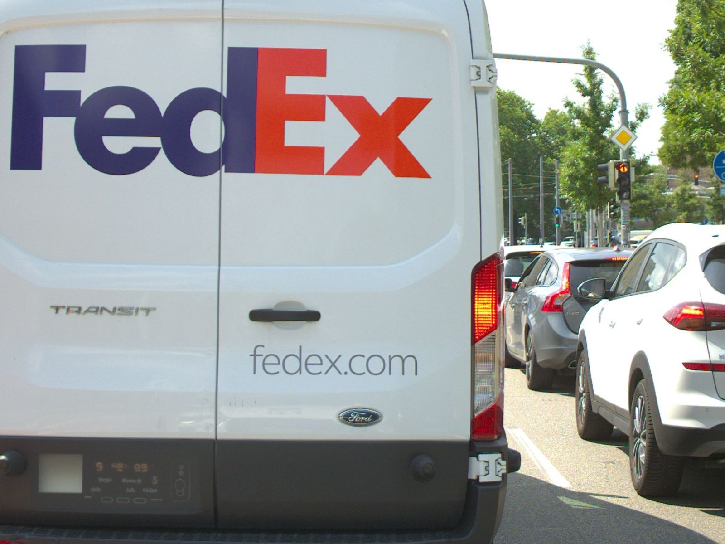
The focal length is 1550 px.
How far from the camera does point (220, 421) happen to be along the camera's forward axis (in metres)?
5.13

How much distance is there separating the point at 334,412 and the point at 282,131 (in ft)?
3.10

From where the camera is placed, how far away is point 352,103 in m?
5.21

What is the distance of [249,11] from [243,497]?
161 cm

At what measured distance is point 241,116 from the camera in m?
5.20

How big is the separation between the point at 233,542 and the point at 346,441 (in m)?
0.50

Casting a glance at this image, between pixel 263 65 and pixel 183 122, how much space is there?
1.08 ft

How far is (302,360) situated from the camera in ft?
16.9

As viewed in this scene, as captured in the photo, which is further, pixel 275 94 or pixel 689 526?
pixel 689 526

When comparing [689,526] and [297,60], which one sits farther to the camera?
[689,526]

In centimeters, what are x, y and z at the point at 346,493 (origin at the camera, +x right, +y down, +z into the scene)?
(-5, 72, 509)

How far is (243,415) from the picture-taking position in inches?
202

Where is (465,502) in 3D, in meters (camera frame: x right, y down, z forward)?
(0.34, 0.75, 5.13)

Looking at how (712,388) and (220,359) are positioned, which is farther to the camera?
(712,388)

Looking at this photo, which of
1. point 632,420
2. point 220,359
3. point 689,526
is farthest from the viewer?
point 632,420

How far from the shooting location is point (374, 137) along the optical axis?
5.23 metres

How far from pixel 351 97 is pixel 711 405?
4098 millimetres

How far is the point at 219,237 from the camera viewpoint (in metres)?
5.20

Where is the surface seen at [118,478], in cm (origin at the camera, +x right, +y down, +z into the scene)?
(-82, 69, 521)

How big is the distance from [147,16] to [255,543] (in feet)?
5.86

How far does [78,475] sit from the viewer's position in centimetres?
514

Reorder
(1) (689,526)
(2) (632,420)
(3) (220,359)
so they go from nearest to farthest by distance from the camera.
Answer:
(3) (220,359) → (1) (689,526) → (2) (632,420)

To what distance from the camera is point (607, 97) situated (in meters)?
41.8
